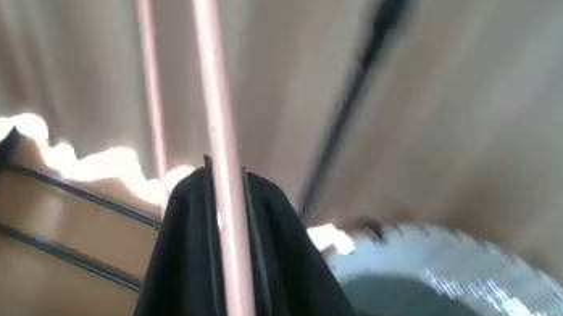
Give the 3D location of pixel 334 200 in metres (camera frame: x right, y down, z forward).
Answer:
(0.111, 0.097, 1.187)

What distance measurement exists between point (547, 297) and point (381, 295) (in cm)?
24.7

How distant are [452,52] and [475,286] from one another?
0.34 meters

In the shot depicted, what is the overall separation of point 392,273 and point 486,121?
293 millimetres

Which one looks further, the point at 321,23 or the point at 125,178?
the point at 125,178

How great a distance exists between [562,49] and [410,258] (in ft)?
1.14

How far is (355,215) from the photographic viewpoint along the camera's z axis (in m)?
1.23

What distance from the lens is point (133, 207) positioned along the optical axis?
115.7cm

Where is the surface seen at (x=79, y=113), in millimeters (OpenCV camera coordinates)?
(-438, -98, 1097)

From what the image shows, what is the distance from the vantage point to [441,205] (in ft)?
3.67

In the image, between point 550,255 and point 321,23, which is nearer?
point 321,23

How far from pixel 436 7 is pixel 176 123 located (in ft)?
1.71

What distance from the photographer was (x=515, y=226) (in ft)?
3.69

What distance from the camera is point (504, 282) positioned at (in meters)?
0.80

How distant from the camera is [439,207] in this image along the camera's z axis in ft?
3.68

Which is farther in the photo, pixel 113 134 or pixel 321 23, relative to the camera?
pixel 113 134

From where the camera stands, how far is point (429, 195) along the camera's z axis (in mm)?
1095

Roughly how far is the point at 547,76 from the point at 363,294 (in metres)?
0.42

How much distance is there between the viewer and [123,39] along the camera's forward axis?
2.979 feet

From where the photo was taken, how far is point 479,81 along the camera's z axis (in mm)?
861

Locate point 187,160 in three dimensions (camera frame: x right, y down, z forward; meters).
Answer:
(-0.211, 0.006, 1.159)
